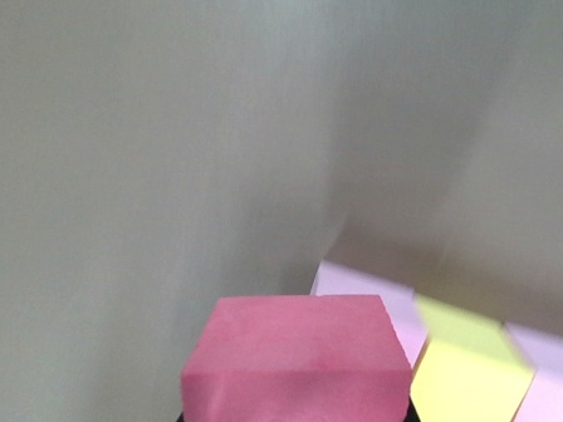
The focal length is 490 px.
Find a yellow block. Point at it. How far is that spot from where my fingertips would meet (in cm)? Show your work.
Where the fingertips would meet: at (301, 412), depth: about 16.4 cm
Yellow block: at (471, 383), depth: about 25.8 cm
Forward = object depth - fingertip depth = 25.8 - 16.4 = 9.4 cm
Right of the fingertips: about 8.5 cm
Down from the fingertips: about 1.9 cm
Straight-line distance = sqrt(forward^2 + right^2 + down^2) = sqrt(9.4^2 + 8.5^2 + 1.9^2) = 12.8 cm
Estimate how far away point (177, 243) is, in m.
0.304
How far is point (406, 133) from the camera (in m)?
0.285
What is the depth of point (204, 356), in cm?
13.0
